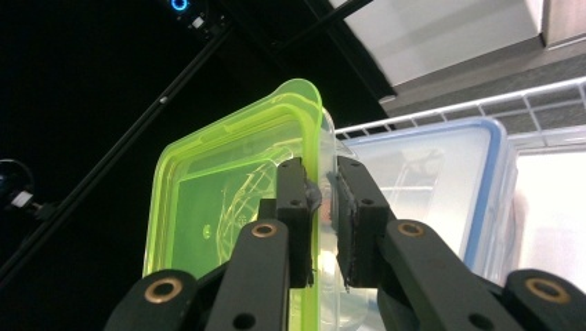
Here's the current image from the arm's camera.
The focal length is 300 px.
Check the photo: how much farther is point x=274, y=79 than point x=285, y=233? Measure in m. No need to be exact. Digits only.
1.3
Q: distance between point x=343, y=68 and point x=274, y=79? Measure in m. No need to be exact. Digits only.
0.3
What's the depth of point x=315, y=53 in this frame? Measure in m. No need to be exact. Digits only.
1.4
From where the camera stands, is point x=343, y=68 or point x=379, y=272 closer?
point x=379, y=272
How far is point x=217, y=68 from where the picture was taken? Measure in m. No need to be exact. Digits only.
1.3
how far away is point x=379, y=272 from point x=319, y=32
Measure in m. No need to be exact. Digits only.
1.3
